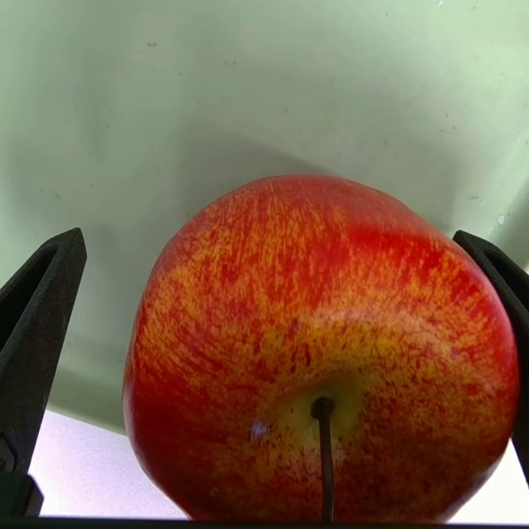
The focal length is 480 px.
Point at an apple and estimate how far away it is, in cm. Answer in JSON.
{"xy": [318, 353], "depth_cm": 7.4}
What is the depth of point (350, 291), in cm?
7.2
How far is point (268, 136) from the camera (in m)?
0.126
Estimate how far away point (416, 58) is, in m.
0.117
